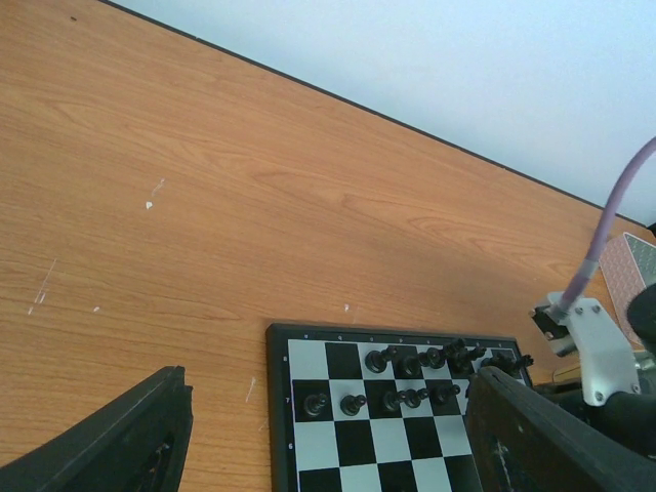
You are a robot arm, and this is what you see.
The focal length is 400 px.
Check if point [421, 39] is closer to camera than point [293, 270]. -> No.
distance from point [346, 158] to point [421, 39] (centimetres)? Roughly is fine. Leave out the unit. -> 21
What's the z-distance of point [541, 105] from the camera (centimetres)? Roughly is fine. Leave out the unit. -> 63
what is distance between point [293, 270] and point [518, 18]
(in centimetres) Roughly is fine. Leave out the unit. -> 45
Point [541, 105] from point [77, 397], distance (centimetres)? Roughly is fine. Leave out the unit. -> 70
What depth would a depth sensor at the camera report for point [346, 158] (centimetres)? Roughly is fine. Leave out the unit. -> 52
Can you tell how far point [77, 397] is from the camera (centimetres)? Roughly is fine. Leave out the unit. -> 26
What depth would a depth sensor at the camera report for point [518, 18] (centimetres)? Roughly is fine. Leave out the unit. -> 53
